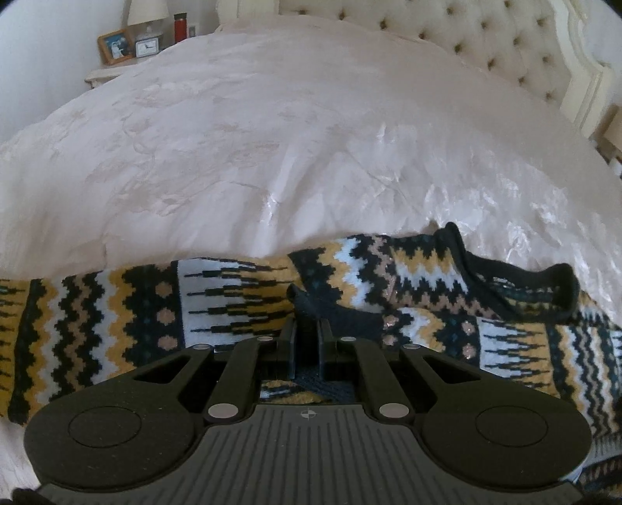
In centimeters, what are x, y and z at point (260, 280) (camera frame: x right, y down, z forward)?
(-3.0, 1.3, 18.4)

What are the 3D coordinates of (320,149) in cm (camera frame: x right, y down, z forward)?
(1.4, -12.4, 30.8)

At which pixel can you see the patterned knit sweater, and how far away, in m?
(241,307), 0.170 m

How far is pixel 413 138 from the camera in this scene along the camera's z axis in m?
0.371

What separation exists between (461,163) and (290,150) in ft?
0.793

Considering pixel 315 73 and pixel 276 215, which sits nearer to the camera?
pixel 276 215

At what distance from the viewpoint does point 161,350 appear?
0.146m

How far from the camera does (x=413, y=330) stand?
176 millimetres

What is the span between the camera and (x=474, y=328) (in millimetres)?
184

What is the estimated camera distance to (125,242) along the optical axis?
197 millimetres

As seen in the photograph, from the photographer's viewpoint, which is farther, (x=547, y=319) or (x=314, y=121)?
(x=314, y=121)

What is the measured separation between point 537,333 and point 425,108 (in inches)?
17.57

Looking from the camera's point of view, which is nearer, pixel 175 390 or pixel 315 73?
pixel 175 390

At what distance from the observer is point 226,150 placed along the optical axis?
0.290 metres

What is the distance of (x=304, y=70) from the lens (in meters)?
0.495

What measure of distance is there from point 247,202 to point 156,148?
0.504 ft

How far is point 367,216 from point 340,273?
0.243 feet

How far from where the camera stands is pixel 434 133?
15.74 inches

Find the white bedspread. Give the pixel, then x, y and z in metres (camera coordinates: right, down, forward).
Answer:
(272, 155), at (-0.037, -0.109, 0.289)
